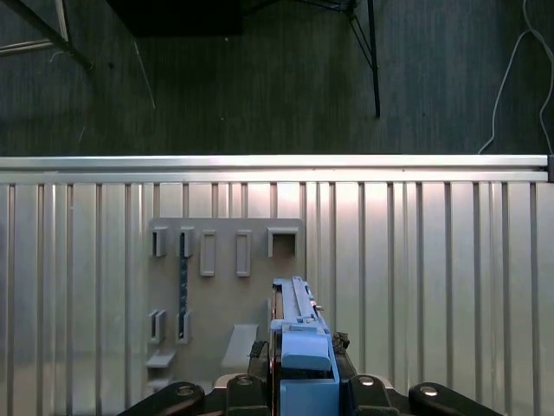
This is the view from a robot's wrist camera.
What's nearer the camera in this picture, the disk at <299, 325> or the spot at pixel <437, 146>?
The disk at <299, 325>
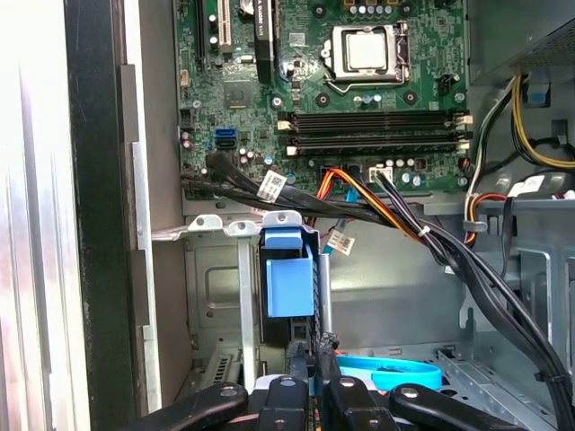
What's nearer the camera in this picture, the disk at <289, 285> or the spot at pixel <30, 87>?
The disk at <289, 285>
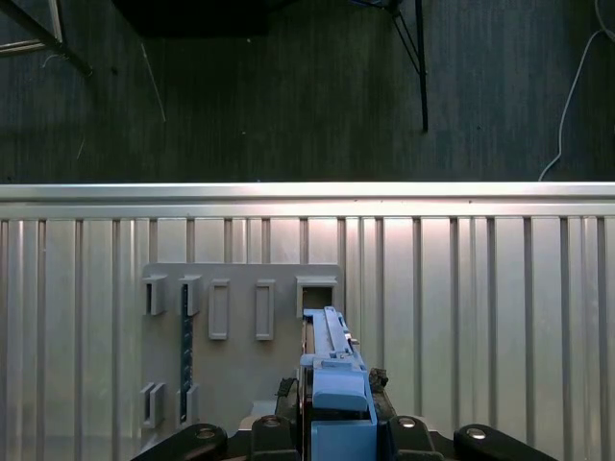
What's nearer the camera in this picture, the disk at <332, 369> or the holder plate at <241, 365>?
The disk
